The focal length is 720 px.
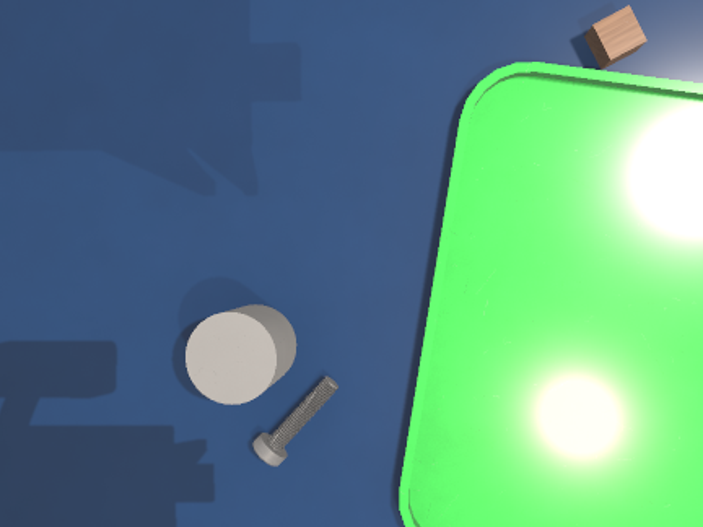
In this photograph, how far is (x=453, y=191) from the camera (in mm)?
378

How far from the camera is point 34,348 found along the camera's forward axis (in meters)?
0.418

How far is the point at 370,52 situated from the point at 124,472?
0.898 ft

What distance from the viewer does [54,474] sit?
1.370ft

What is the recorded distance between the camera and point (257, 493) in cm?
40.5

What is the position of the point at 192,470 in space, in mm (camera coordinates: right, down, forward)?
(-90, 119, 409)

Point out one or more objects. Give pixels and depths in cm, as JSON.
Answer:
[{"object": "tray", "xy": [659, 347], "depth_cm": 37.7}, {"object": "cylinder", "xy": [240, 353], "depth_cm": 35.1}, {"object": "block", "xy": [615, 38], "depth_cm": 36.1}, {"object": "bolt", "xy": [293, 425], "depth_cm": 38.8}]

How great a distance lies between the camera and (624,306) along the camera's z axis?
378 mm

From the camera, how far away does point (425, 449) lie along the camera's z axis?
1.282 feet

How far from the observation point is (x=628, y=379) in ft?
1.242

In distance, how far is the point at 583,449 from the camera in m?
0.381

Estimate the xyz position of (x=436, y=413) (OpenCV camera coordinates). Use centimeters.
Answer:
(4.7, 8.2, 39.0)

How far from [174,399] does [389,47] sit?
228 millimetres
